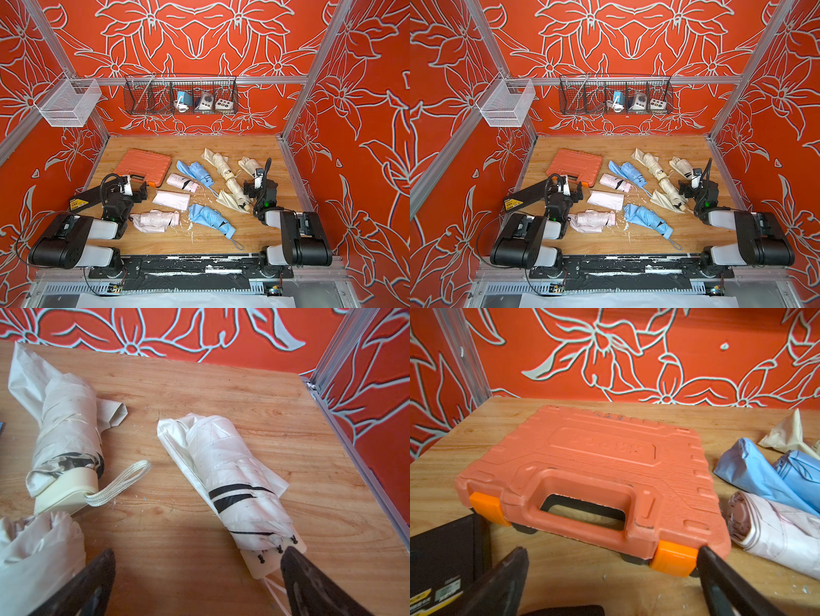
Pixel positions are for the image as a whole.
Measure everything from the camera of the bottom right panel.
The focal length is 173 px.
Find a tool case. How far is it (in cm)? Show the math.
Position in the image: (589, 457)
Endpoints: (492, 448), (718, 513)
Span in pixels = √((718 - 492)² + (513 - 448)²) = 235 px
True span ≈ 25.6 cm
Depth = focal length × true span / span in pixels = 173 × 25.6 / 235 = 18.8 cm
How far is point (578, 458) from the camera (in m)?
0.203
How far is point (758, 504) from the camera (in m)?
0.181
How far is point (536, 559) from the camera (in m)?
0.174
